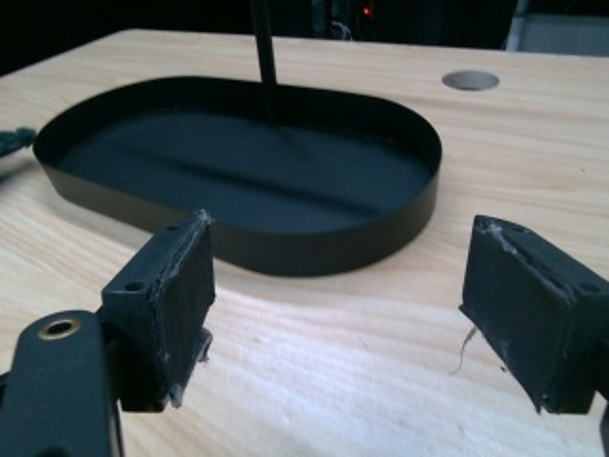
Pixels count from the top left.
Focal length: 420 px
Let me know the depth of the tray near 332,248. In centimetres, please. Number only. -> 19.5
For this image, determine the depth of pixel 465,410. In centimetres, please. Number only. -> 15.1
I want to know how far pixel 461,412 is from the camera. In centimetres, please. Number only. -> 15.0
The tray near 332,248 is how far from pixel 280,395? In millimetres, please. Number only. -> 68
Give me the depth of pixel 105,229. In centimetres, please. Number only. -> 25.5
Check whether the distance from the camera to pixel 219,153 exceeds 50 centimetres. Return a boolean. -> false
